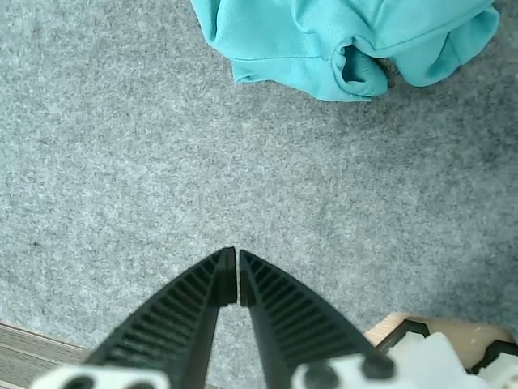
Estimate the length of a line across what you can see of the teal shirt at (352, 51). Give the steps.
Real size: about 14.1 cm
Opposite edges: (217, 51), (481, 51)
Size in pixels = 481 - 217 = 264 px
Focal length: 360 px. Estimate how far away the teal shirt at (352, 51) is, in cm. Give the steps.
Distance = focal length * real size / size in pixels = 360 * 14.1 / 264 = 19.2 cm
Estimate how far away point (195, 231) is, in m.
0.259
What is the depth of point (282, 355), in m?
0.081
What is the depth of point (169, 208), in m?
0.260
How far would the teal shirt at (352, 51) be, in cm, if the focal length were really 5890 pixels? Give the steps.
Distance = focal length * real size / size in pixels = 5890 * 14.1 / 264 = 314.6 cm
